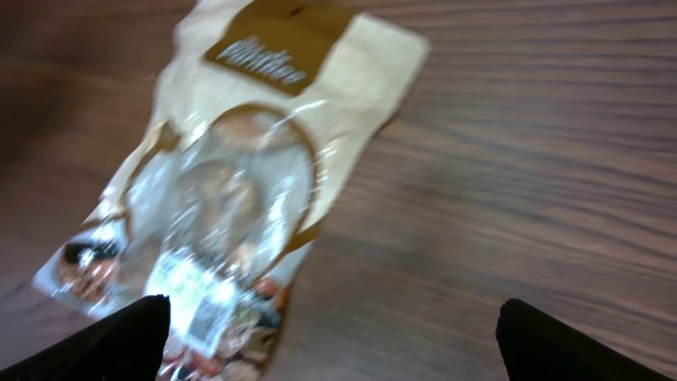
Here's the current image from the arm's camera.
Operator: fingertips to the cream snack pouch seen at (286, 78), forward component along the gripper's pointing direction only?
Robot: about 11.8 cm
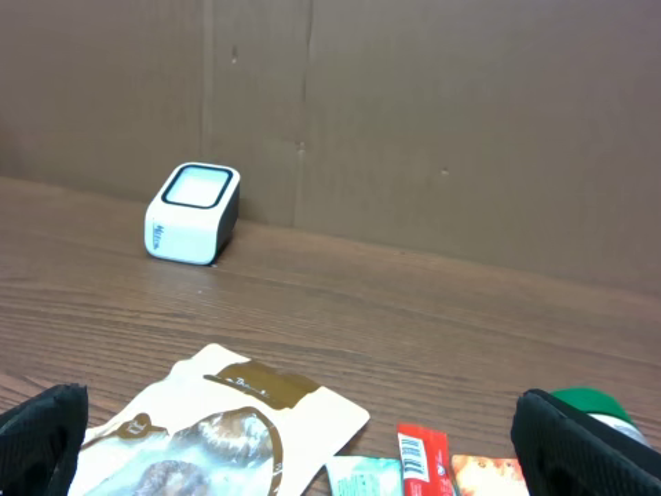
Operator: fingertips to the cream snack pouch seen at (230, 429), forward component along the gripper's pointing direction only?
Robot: about 13.7 cm
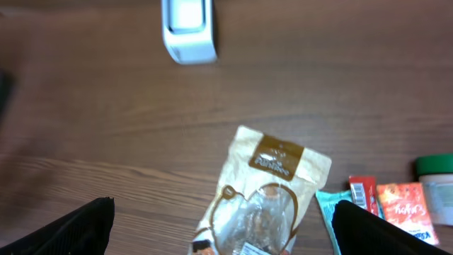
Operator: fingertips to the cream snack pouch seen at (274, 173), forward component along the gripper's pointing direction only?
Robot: about 20.6 cm
